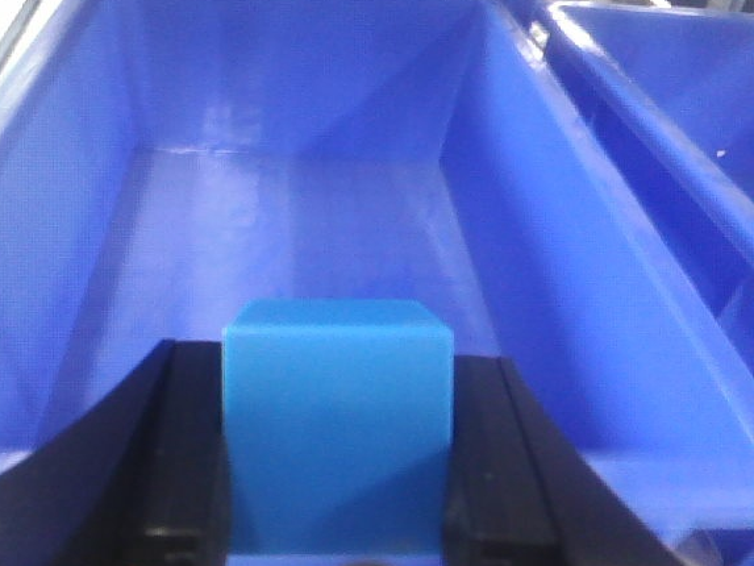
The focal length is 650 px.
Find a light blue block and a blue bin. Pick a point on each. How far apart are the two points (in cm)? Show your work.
Light blue block: at (340, 383), depth ≈ 9.2 cm
Blue bin: at (199, 146), depth ≈ 64.0 cm
Difference across the image ≈ 17.2 cm
Depth difference = 64.0 - 9.2 = 54.8 cm
Distance = √(difference across the image² + depth difference²) = √(17.2² + 54.8²) = 57.4 cm
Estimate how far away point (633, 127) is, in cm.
43.8
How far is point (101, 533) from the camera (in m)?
0.068
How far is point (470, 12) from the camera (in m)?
0.573
